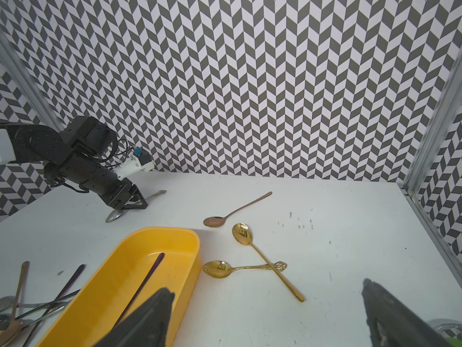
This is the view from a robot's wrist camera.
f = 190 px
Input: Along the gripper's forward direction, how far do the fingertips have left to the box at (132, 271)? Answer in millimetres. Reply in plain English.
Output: Around 207 mm forward.
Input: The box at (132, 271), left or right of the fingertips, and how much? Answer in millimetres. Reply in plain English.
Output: 245 mm left, roughly.
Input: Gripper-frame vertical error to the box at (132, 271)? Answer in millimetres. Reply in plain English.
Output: The gripper should go 237 mm down.
